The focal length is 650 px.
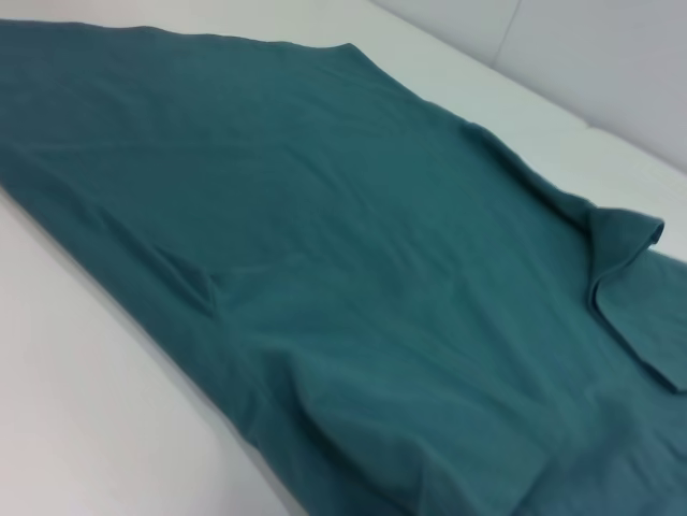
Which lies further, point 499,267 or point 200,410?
point 499,267

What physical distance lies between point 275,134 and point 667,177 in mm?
526

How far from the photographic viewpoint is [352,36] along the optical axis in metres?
0.931

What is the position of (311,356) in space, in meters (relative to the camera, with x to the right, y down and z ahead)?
(-0.012, 0.047, 0.326)

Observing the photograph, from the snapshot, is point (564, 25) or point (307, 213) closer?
point (307, 213)

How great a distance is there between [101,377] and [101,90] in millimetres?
312

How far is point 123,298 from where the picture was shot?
1.106 ft

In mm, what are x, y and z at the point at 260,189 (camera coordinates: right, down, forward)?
(-55, -53, 473)

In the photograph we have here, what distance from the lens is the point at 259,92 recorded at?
2.046 feet

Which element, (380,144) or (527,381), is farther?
(380,144)

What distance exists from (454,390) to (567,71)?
0.741 meters

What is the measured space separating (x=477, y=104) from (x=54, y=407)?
0.688 metres

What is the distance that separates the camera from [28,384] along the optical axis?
28.0cm

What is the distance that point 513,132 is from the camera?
2.585ft

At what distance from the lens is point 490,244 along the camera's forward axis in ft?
1.672

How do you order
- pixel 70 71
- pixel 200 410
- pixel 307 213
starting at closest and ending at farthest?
pixel 200 410
pixel 307 213
pixel 70 71

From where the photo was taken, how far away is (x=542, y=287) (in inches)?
18.74

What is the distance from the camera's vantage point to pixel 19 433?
0.260 meters

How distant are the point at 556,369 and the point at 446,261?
10.9cm

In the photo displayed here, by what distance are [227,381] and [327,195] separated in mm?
221

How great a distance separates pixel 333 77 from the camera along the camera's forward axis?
0.725m

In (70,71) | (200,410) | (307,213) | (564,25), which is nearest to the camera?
(200,410)

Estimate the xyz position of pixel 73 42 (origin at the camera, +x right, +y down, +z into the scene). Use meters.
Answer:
(-0.235, -0.196, 0.589)
